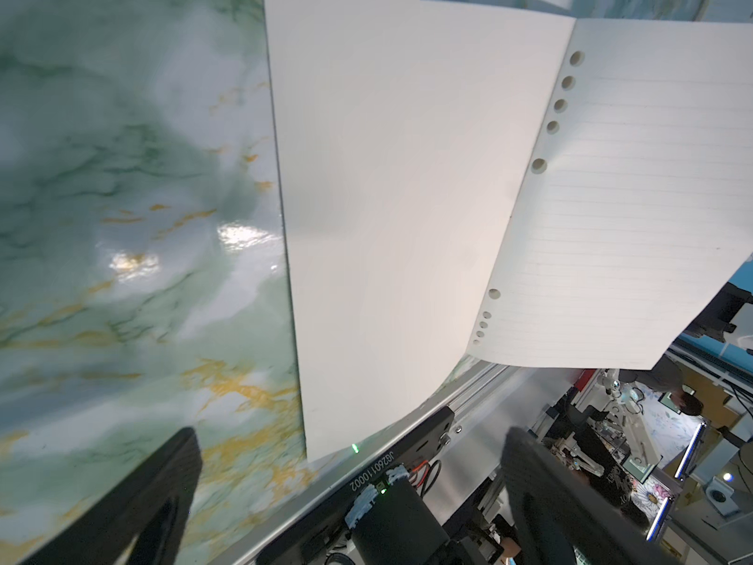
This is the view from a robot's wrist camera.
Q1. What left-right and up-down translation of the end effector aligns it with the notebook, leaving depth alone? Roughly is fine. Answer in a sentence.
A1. The gripper is lined up with the notebook once it moves 11 centimetres right and 5 centimetres up.

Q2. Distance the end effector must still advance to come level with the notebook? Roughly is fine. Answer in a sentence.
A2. The fingertips would come level with the notebook after a forward move of 13 centimetres.

